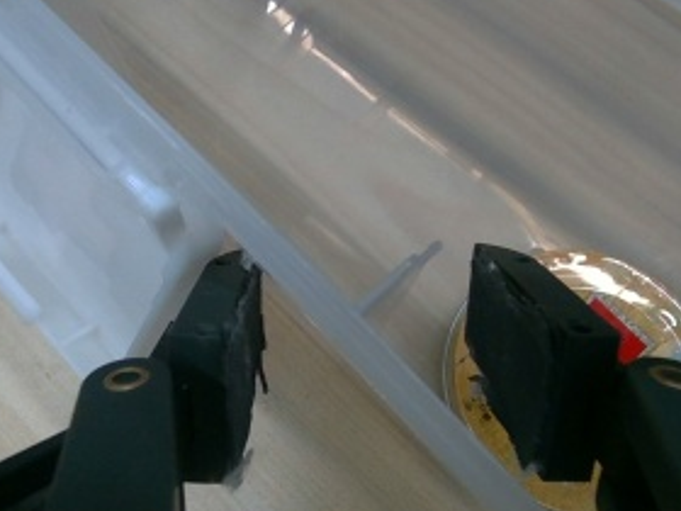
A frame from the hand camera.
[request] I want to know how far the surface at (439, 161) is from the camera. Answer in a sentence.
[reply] From the viewpoint of this photo, the surface at (439, 161) is 185 millimeters away.
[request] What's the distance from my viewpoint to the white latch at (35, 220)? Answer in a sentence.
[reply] Judging by eye, the white latch at (35, 220) is 172 millimeters from the camera.
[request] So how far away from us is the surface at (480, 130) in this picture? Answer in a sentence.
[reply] Relative to the camera, the surface at (480, 130) sits at a depth of 188 millimeters.
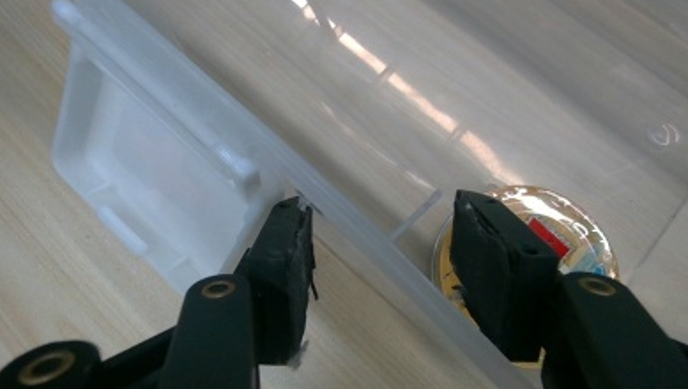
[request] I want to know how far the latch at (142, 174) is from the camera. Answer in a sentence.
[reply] From the viewpoint of this photo, the latch at (142, 174) is 180 millimeters away.
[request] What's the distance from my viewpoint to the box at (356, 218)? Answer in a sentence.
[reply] Judging by eye, the box at (356, 218) is 176 millimeters from the camera.
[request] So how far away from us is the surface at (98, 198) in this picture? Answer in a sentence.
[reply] Relative to the camera, the surface at (98, 198) sits at a depth of 180 millimeters.
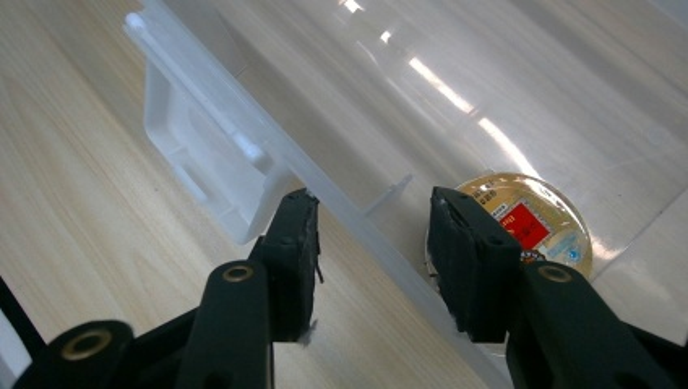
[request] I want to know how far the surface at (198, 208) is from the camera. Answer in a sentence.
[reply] From the viewpoint of this photo, the surface at (198, 208) is 196 millimeters away.
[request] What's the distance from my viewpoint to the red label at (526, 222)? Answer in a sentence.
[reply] Judging by eye, the red label at (526, 222) is 154 millimeters from the camera.
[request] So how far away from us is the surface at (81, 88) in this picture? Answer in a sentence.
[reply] Relative to the camera, the surface at (81, 88) sits at a depth of 214 millimeters.
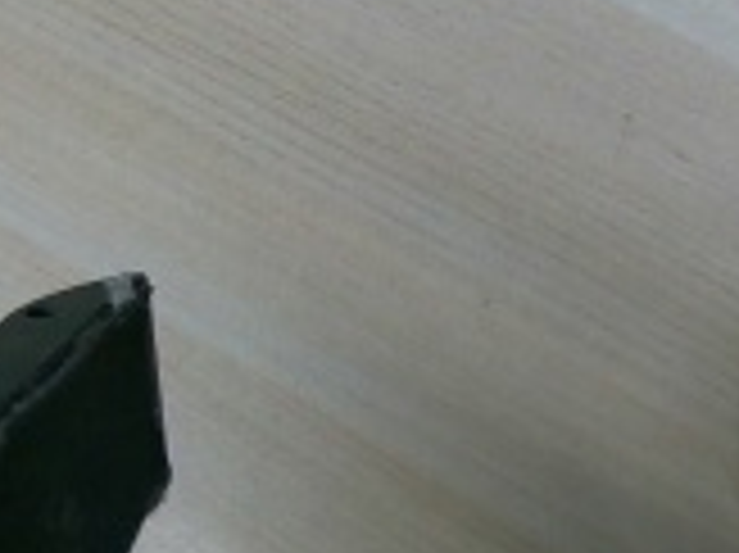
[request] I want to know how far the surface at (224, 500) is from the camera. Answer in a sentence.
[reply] From the viewpoint of this photo, the surface at (224, 500) is 153 millimeters away.
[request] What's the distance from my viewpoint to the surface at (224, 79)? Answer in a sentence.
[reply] Judging by eye, the surface at (224, 79) is 165 millimeters from the camera.
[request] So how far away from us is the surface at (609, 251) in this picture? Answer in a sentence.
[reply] Relative to the camera, the surface at (609, 251) sits at a depth of 152 millimeters.
